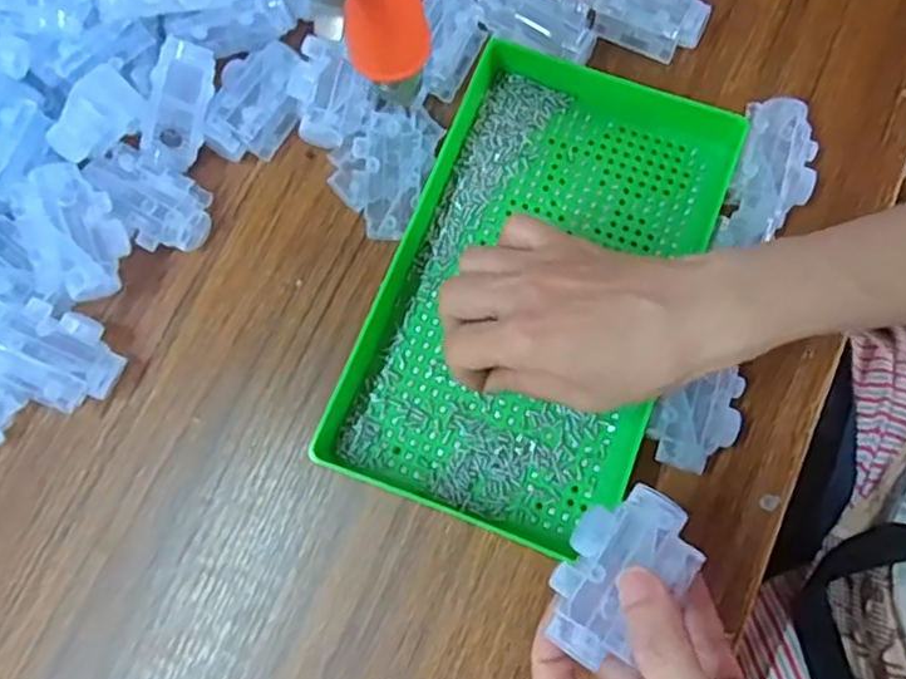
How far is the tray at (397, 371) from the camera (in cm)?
40.3
